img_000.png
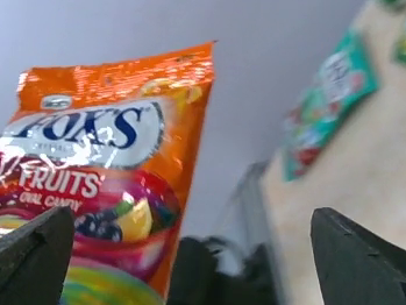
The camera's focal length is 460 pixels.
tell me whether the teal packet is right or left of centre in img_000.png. right
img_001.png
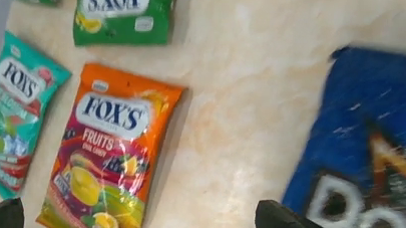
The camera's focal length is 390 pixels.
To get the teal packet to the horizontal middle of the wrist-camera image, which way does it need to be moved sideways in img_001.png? right
